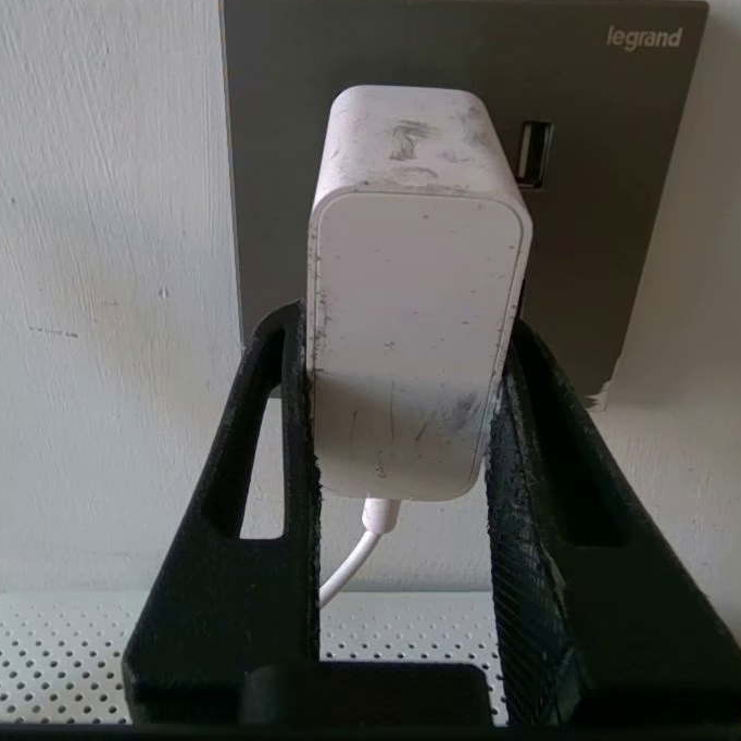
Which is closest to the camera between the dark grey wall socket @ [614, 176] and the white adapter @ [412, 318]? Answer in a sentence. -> When the dark grey wall socket @ [614, 176] and the white adapter @ [412, 318] are compared by distance to the camera, the closer is the white adapter.
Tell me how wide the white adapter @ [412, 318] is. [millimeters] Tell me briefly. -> The white adapter @ [412, 318] measures 31 mm across.
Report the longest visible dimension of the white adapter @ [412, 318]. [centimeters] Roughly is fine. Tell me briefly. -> Lengthwise, the white adapter @ [412, 318] comes in at around 7 cm.
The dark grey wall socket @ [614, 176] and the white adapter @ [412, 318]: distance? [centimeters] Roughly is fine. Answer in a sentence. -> The white adapter @ [412, 318] lies at a distance from the dark grey wall socket @ [614, 176] of about 7 cm.
